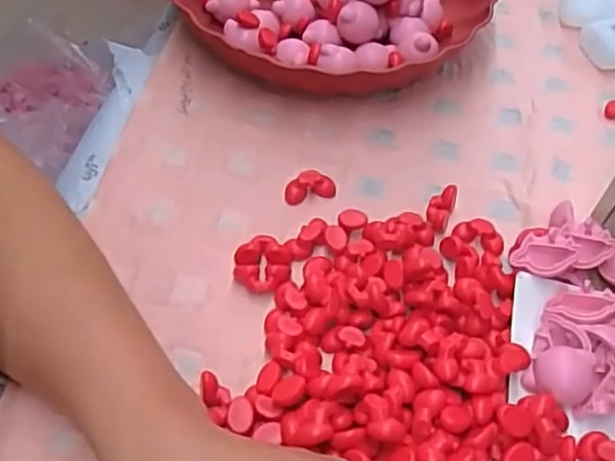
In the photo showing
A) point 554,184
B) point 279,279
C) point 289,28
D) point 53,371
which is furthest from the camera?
point 289,28

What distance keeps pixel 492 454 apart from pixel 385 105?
247mm

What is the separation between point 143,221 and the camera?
0.407 metres

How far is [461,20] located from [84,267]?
1.100 ft

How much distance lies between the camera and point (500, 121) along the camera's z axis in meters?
0.464

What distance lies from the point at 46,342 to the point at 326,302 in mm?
135

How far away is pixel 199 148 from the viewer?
43.8 cm

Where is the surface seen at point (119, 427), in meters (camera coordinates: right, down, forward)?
(-0.074, 0.078, 0.279)

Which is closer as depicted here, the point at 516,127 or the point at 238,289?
the point at 238,289

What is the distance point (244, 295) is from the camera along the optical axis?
1.259 ft

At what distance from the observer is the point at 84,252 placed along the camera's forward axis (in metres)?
0.346

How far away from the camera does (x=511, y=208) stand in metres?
0.420

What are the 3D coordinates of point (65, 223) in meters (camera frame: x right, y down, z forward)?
(-0.122, -0.004, 0.351)

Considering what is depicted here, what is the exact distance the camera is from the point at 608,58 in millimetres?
492

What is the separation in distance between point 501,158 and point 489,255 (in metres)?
0.084

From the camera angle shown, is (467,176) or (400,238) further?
(467,176)

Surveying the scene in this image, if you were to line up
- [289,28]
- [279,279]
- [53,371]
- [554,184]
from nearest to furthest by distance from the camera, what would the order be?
[53,371] → [279,279] → [554,184] → [289,28]

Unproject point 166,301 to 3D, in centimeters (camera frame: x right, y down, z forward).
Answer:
(-7.7, 3.8, 37.9)

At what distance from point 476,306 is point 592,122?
194 mm

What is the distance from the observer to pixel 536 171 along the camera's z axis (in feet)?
1.424

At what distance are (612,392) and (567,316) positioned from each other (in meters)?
0.044

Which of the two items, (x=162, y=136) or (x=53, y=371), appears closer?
(x=53, y=371)

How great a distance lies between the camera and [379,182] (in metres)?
0.431
